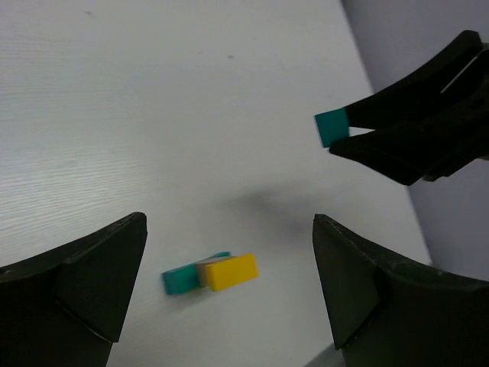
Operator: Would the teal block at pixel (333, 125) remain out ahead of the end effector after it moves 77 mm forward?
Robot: Yes
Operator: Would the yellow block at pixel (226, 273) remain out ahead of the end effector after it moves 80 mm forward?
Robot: No
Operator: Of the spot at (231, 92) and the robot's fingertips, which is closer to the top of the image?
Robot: The spot at (231, 92) is nearer the top of the image than the robot's fingertips.
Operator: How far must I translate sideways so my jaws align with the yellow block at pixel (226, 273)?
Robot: From here, 7 mm left.
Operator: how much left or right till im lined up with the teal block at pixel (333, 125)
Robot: For the teal block at pixel (333, 125): 88 mm right.
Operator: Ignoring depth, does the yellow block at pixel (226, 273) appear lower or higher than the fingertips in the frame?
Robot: In the frame, the yellow block at pixel (226, 273) appears lower than the fingertips.
